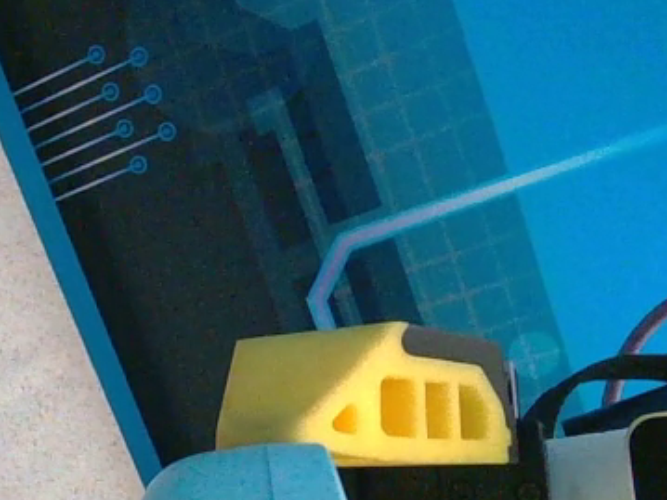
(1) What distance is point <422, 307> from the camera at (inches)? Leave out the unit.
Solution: 26.6
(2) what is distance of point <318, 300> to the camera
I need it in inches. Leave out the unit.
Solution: 27.0
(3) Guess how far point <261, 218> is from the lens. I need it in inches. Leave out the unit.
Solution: 26.9
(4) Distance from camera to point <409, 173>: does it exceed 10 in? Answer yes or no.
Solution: Yes.
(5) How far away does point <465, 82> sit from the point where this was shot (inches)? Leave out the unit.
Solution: 25.5
